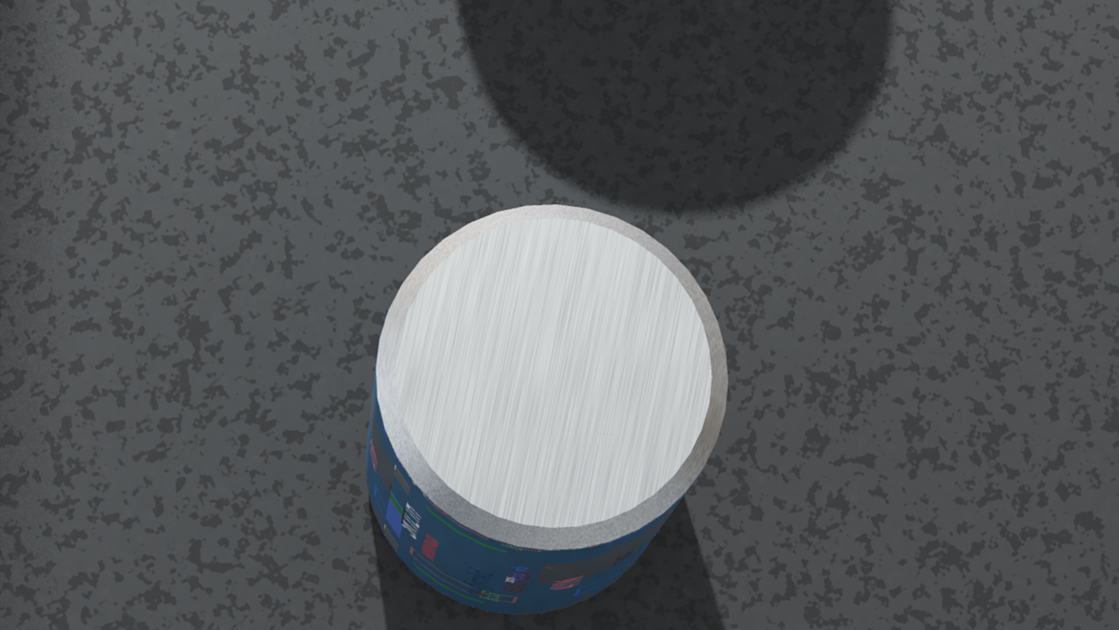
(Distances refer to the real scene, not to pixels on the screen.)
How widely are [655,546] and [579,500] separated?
114 millimetres

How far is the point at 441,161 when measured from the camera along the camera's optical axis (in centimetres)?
75.5

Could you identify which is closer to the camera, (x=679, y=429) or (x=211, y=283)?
(x=679, y=429)

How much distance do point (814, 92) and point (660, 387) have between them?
0.158m

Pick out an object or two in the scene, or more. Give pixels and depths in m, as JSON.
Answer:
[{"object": "can", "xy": [540, 406], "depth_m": 0.630}]

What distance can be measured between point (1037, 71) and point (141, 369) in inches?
9.39

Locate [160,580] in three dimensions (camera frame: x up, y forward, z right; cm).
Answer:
(-6.3, 72.5, -9.5)

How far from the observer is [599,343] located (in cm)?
63.4

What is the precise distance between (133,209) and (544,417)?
16.1cm

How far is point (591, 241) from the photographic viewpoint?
0.639 m

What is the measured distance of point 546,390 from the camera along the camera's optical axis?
2.070 ft

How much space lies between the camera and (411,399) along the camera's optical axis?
0.628m

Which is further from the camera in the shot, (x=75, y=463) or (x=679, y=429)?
(x=75, y=463)

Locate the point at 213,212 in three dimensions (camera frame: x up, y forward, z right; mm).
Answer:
(25, 747, -85)

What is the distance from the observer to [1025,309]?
29.87 inches

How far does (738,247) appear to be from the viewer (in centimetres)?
75.6

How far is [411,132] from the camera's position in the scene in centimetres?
75.6
